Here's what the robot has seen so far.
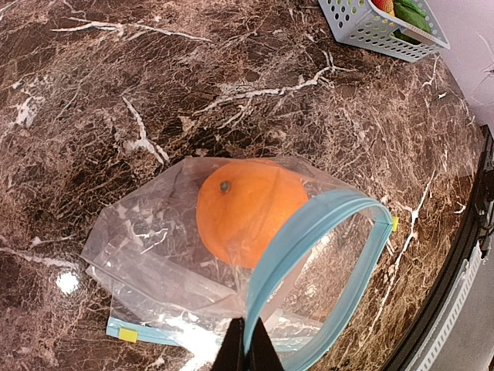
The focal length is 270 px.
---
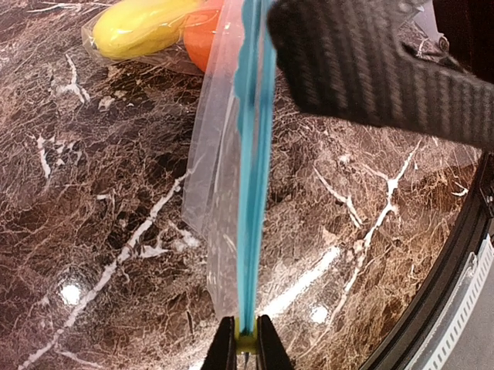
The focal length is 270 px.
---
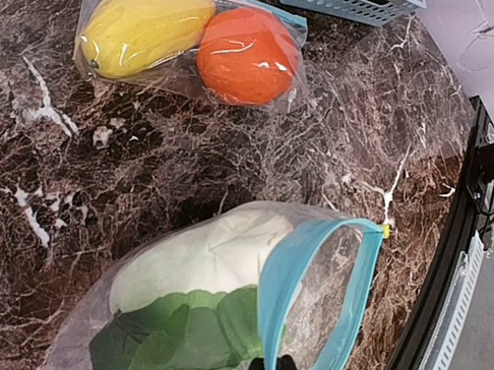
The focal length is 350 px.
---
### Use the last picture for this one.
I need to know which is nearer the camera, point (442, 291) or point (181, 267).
Point (181, 267)

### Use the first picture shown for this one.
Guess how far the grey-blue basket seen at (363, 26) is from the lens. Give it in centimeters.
Approximately 25.7 centimetres

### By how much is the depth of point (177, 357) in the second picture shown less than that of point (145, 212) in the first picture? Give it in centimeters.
3.5 centimetres

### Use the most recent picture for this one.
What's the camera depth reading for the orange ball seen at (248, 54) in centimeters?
Approximately 21.5 centimetres

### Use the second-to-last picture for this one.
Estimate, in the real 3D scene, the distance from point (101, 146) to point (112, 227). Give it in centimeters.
Approximately 6.6 centimetres

